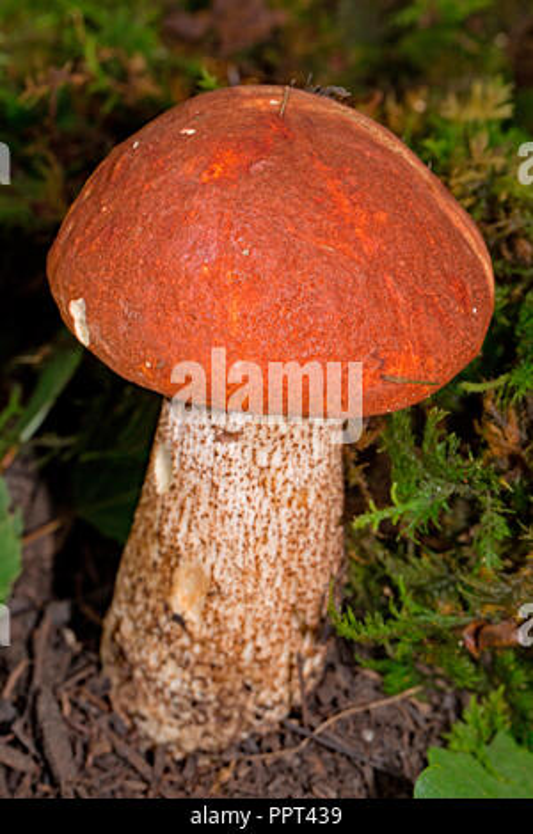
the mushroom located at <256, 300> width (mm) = 76
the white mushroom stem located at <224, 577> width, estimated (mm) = 48
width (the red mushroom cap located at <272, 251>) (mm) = 83
